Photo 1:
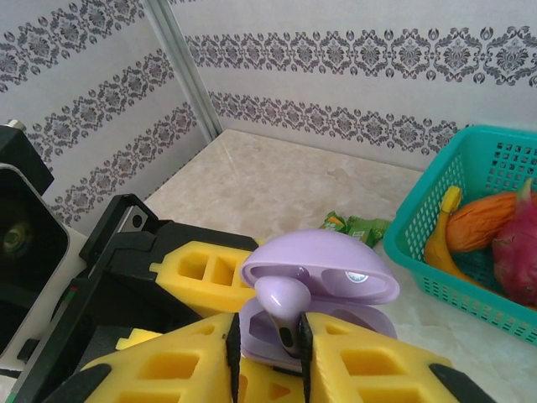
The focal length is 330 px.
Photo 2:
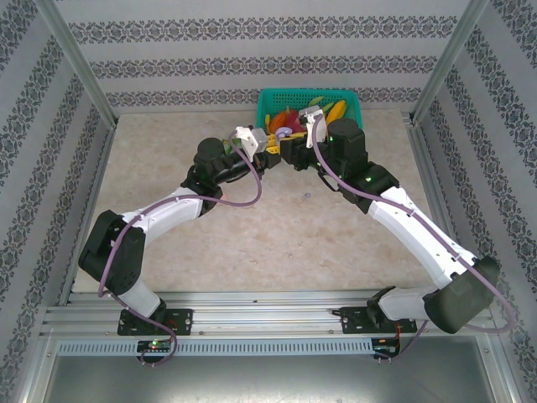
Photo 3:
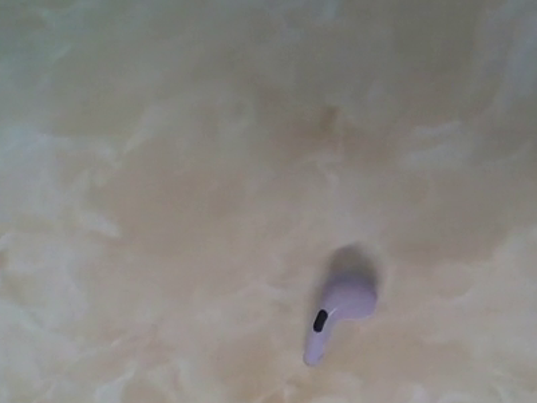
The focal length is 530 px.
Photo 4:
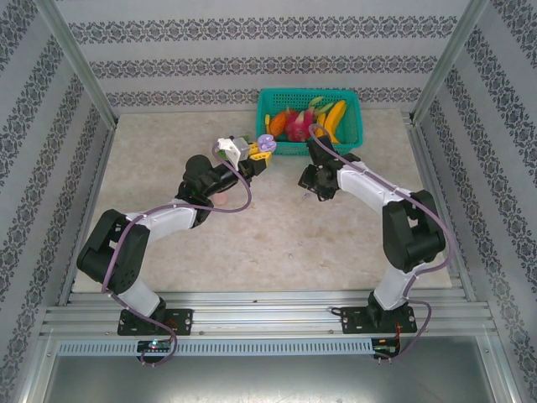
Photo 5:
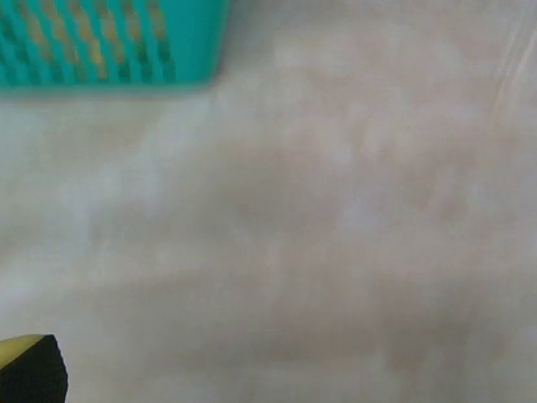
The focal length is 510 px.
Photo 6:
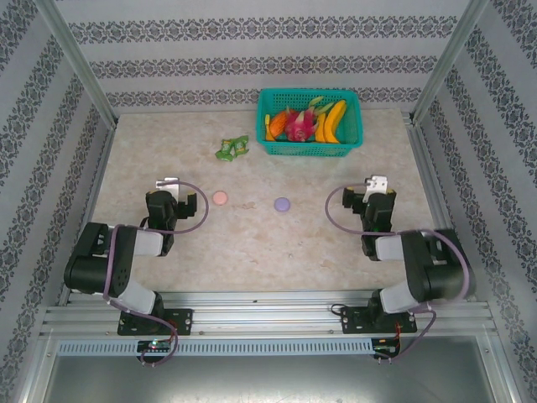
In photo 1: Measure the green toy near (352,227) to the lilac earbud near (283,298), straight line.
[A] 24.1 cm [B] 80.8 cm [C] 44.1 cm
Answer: C
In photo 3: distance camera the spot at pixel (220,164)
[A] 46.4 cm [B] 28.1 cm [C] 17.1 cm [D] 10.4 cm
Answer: C
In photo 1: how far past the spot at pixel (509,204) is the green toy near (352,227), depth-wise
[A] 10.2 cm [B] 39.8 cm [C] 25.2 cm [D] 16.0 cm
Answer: A
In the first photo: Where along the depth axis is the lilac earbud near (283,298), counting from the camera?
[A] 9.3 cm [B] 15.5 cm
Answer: A
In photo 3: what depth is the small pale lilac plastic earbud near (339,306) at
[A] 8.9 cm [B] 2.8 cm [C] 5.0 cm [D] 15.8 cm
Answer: D
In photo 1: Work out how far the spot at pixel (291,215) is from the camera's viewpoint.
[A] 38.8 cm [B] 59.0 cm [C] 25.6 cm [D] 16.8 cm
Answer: B
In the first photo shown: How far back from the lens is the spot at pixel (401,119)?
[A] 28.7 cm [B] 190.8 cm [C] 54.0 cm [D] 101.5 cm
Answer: C
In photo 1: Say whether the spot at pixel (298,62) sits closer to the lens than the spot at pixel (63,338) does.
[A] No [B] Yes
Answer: A
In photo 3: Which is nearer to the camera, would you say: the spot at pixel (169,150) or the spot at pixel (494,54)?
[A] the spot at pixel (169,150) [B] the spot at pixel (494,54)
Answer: B
